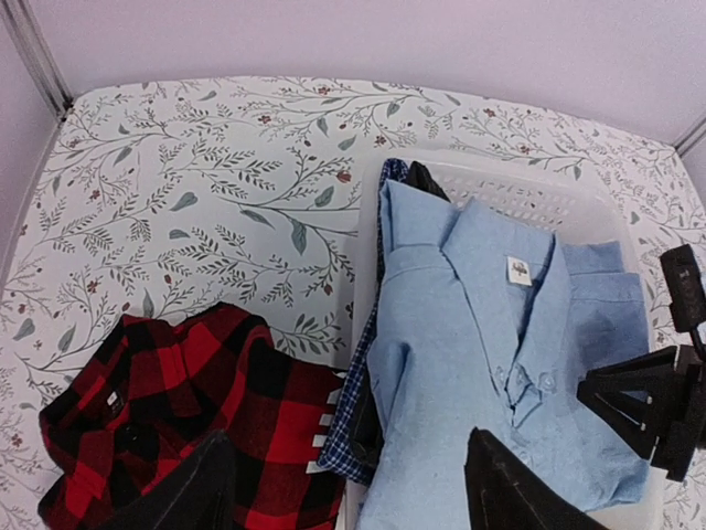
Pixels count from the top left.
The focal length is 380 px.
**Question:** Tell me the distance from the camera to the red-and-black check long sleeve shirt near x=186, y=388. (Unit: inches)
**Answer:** roughly 9.9 inches

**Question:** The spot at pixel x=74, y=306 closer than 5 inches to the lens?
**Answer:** no

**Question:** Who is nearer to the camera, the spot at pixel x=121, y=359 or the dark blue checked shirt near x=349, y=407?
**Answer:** the dark blue checked shirt near x=349, y=407

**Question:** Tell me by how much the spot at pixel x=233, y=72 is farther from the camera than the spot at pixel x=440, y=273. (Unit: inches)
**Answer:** roughly 10.3 inches

